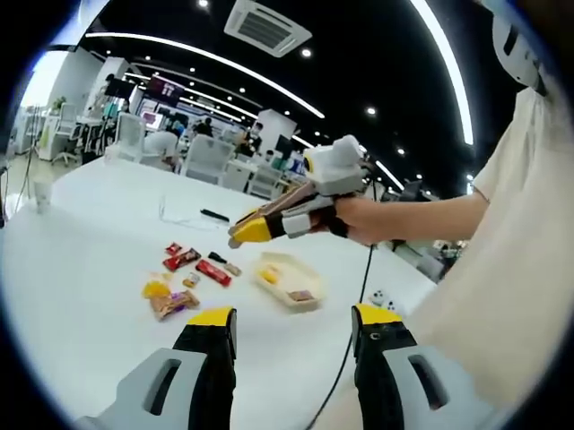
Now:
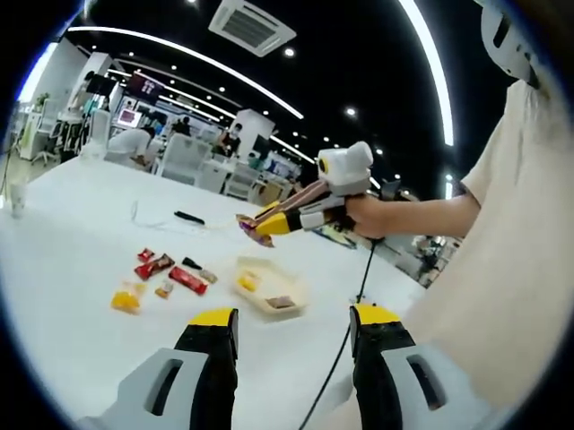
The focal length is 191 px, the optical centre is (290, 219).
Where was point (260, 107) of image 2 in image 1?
[281, 108]
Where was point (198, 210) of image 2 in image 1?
[223, 209]
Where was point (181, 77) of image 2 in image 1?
[200, 79]
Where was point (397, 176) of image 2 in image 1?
[419, 176]
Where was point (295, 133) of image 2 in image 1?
[317, 133]
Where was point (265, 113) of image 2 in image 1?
[287, 113]
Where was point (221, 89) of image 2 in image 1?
[242, 90]
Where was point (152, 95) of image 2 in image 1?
[172, 97]
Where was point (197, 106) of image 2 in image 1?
[218, 107]
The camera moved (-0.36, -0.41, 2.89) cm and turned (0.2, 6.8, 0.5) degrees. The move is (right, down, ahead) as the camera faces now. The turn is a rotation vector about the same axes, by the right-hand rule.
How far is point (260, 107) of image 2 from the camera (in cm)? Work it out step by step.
Match in image 1: (281, 108)
Lens distortion: too large to triangulate
Depth ≈ 498.3 cm
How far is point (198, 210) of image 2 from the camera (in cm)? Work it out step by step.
Match in image 1: (223, 209)
Lens distortion: too large to triangulate
Depth ≈ 73.0 cm
